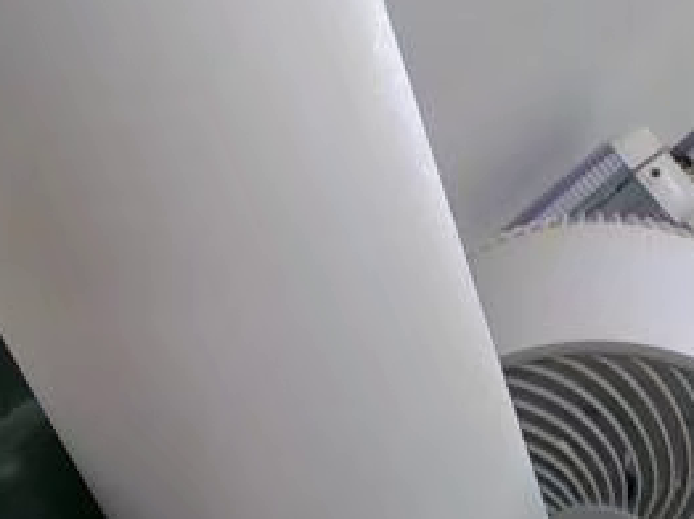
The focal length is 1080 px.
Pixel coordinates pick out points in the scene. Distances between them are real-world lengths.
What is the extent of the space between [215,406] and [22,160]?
0.019 m

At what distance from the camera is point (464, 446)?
76 millimetres

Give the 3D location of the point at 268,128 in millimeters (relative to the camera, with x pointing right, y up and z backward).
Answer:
(-5, 8, -67)

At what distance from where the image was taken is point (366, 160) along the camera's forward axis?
0.071 meters

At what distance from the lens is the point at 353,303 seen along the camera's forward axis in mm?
70

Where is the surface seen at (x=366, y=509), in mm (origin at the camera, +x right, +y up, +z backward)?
(1, -17, -72)

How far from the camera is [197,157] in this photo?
0.215ft

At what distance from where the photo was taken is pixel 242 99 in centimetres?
6.6

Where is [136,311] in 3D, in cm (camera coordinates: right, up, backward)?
(-1.3, -0.3, -6.8)

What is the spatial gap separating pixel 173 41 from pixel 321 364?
22 mm

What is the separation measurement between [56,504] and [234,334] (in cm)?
1.7

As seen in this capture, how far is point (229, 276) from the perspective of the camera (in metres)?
0.067

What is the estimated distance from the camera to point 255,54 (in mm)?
66

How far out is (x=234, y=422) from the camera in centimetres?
7.0

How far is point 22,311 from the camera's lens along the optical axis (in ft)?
0.235

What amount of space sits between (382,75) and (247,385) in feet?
0.073

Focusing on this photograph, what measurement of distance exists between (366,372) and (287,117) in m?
0.017
